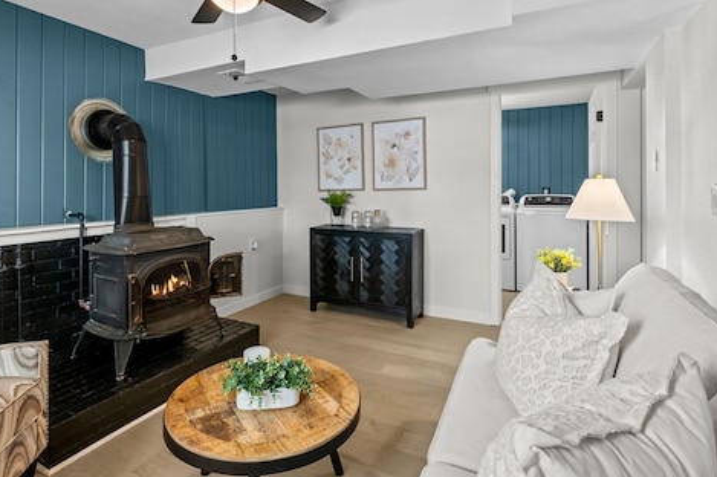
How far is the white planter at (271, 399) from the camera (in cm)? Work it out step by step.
Endpoints: (235, 401), (300, 397)
Actual size ≈ 23.8 cm
Size in pixels = √((300 − 235)² + (401 − 397)²) = 65 px
Focal length ≈ 420 px
Depth = focal length × actual size ÷ size in pixels = 420 × 23.8 ÷ 65 = 153.8 cm
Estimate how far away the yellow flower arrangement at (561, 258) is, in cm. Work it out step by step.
Endpoints: (536, 259), (580, 259)
Actual size ≈ 29.3 cm
Size in pixels = 580 − 536 = 44 px
Depth = focal length × actual size ÷ size in pixels = 420 × 29.3 ÷ 44 = 279.7 cm
